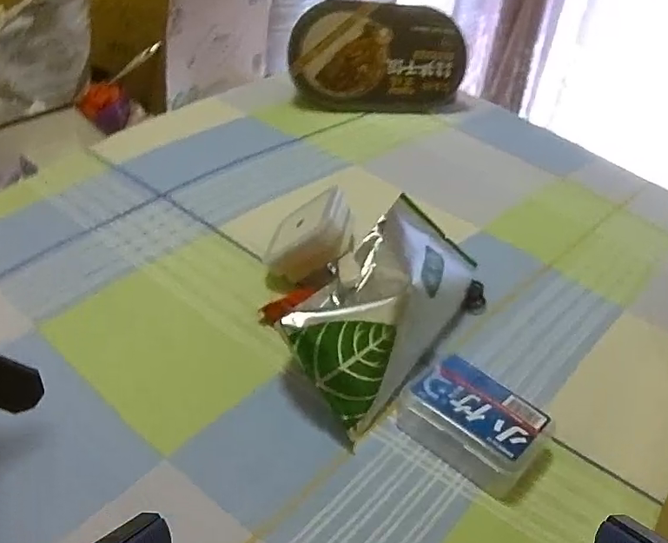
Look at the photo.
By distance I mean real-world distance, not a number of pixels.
The segment joining pixel (281, 500) and pixel (300, 268) has a length of 7.1 in.
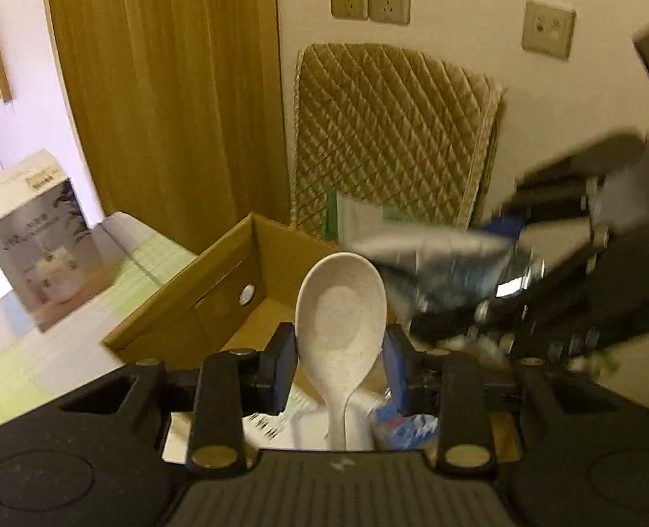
The segment joining pixel (98, 165) and pixel (448, 383) has a length of 26.9 in.
